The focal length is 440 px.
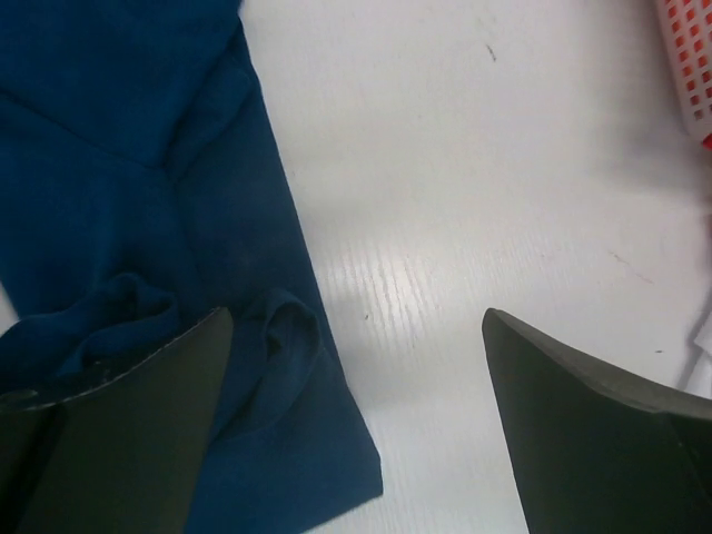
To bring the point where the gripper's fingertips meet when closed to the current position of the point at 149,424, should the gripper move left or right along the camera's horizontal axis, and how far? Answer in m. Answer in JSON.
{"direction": "left", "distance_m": 0.045}

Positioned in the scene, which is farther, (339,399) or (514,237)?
(514,237)

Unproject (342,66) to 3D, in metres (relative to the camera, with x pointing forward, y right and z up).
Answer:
(0.322, -0.013, 0.149)

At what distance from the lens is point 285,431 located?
263 mm

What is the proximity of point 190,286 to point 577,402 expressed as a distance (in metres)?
0.233

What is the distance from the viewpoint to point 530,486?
112 millimetres

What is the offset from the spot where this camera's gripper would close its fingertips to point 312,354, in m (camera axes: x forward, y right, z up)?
(0.114, -0.027, -0.034)

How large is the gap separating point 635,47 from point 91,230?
431 millimetres

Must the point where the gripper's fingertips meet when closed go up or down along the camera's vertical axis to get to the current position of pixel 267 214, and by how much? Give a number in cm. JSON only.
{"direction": "up", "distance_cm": 5.2}

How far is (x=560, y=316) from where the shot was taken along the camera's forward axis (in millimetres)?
328

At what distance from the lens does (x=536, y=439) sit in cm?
10.7

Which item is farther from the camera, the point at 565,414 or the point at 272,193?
the point at 272,193

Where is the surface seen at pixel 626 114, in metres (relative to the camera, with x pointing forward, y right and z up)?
(0.356, 0.218, 0.126)

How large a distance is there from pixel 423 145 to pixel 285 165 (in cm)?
10.3

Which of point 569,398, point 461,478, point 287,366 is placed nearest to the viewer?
point 569,398

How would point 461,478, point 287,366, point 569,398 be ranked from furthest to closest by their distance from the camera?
point 461,478 → point 287,366 → point 569,398

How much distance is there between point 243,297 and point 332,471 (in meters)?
0.120

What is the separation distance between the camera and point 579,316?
33.1 cm

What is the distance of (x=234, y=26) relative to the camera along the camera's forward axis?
0.285 m

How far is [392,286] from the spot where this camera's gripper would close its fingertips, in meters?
0.164

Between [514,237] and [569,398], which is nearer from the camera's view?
[569,398]

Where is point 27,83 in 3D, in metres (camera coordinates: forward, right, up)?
(0.251, -0.192, 0.106)

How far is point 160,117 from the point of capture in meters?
0.264

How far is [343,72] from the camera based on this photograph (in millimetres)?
322

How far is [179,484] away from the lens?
11.1 cm

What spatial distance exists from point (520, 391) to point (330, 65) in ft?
0.919

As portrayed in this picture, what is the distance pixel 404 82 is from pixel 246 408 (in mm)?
254
